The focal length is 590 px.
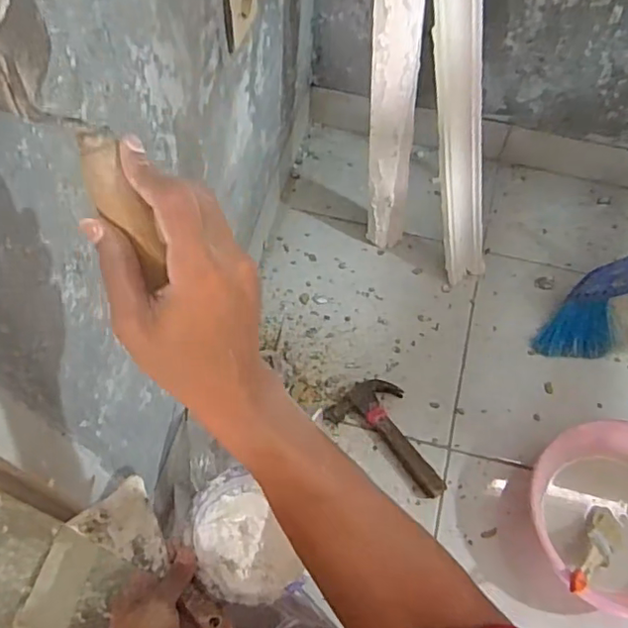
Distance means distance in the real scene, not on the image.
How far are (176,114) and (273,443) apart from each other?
1.355 ft

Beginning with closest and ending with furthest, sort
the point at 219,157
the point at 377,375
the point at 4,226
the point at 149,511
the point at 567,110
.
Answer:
1. the point at 4,226
2. the point at 149,511
3. the point at 219,157
4. the point at 377,375
5. the point at 567,110

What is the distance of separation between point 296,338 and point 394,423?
0.231 metres

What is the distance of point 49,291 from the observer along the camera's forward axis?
46.3 centimetres

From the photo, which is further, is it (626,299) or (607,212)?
(607,212)

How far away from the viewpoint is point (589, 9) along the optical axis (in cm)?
94.8

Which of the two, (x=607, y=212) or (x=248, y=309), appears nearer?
(x=248, y=309)

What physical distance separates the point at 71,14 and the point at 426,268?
78.9 cm

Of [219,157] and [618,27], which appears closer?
[219,157]

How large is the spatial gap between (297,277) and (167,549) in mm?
646

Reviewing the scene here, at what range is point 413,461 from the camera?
0.914m

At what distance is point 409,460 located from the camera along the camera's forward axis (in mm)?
913

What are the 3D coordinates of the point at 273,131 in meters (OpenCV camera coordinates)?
(-0.066, -0.303, 1.018)

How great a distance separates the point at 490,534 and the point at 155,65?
2.502ft

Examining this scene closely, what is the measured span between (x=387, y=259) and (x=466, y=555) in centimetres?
54.4

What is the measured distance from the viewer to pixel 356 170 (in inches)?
48.60

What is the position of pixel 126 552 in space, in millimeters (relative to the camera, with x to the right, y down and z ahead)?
(-171, 218, 528)

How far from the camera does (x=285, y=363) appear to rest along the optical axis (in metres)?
1.017

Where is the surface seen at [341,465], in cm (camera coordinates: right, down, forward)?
(1.8, 9.8, 37.5)

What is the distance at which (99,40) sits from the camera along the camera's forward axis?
1.504ft

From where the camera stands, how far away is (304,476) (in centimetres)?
35.9

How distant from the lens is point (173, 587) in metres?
0.499

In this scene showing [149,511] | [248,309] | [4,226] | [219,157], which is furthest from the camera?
[219,157]
